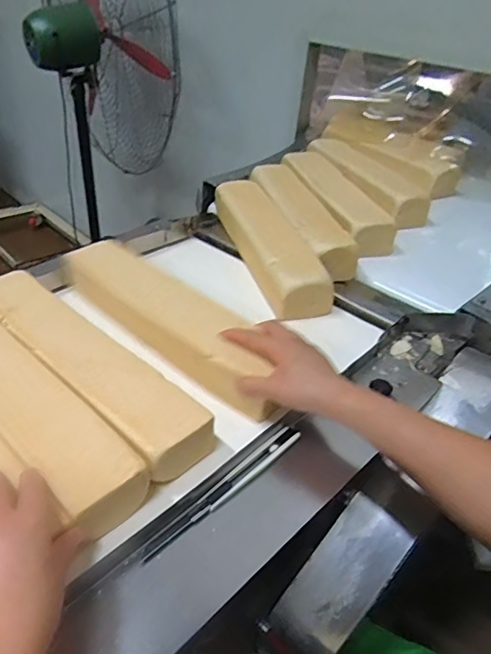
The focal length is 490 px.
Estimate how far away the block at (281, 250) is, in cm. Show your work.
Endpoints: (234, 180), (316, 317)
Actual span ≈ 24.9 cm
Apparent span = √((316 - 234)² + (317 - 180)²) = 160 px
Distance from the camera = focal length × actual span / apparent span = 490 × 24.9 / 160 = 76.3 cm
